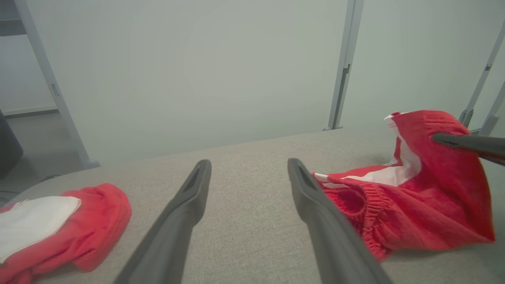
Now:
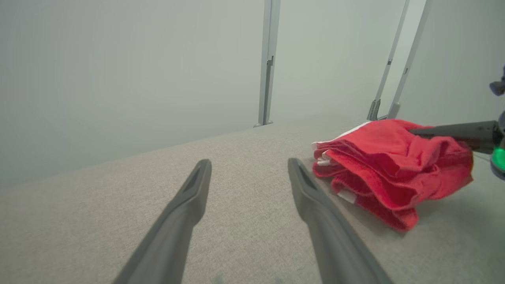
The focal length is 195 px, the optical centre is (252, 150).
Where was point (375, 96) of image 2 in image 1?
[466, 105]
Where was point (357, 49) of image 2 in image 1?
[446, 54]
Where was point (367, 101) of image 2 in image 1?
[455, 111]
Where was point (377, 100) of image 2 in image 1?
[469, 110]
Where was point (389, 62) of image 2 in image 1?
[487, 68]
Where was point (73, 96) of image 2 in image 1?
[191, 97]
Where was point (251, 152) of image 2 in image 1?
[326, 150]
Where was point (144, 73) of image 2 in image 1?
[239, 82]
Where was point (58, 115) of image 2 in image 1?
[180, 111]
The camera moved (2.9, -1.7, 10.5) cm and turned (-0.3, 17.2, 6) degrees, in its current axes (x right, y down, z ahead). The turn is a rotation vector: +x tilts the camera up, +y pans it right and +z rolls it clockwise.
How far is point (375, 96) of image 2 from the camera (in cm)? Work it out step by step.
In image 1: (466, 105)
Lens distortion: too large to triangulate
Depth ≈ 127.3 cm
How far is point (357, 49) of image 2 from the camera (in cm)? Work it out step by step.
In image 1: (446, 54)
Lens distortion: too large to triangulate
Depth ≈ 97.5 cm
